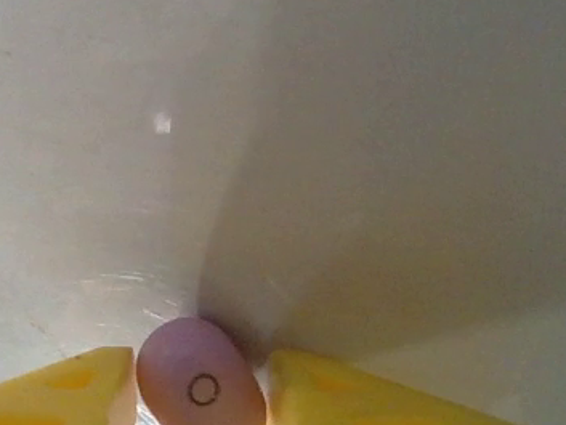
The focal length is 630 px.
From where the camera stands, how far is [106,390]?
7.5cm

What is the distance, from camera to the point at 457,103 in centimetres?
6.0

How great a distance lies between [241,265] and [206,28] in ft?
0.11

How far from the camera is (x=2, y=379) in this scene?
130mm

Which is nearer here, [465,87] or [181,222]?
[465,87]

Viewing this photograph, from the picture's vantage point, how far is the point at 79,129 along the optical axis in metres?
0.08

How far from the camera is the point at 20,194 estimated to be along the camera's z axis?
89 millimetres

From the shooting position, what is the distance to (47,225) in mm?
92

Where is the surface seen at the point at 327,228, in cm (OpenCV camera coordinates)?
(0.5, 0.2, 7.5)

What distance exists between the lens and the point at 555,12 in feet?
0.17

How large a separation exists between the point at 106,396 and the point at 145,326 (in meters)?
0.03

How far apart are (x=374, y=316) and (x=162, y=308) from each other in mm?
32

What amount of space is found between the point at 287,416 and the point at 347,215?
0.03 meters

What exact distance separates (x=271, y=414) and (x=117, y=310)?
0.03 meters

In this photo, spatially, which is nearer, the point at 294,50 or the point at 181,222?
the point at 294,50

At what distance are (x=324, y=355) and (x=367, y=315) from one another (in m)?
0.01

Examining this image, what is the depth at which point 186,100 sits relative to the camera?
69 millimetres

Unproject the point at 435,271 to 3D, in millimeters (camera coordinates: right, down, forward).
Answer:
(17, 6, 74)

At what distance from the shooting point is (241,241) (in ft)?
0.27

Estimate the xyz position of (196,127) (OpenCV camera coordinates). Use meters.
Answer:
(-0.010, -0.010, 0.071)
